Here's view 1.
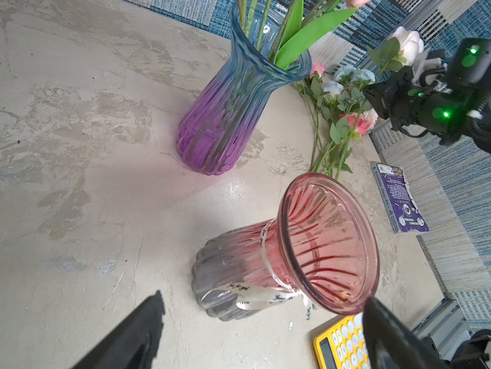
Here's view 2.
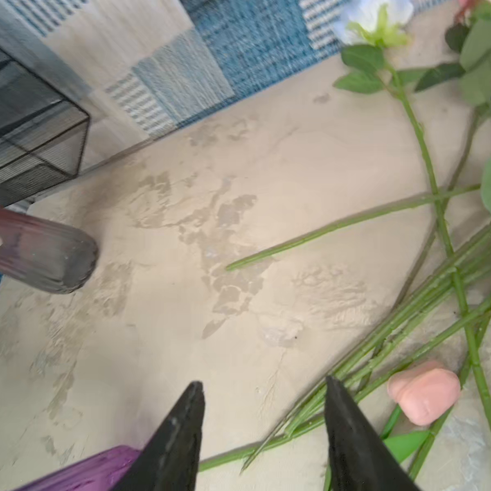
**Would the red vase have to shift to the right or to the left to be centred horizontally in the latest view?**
right

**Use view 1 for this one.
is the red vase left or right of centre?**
right

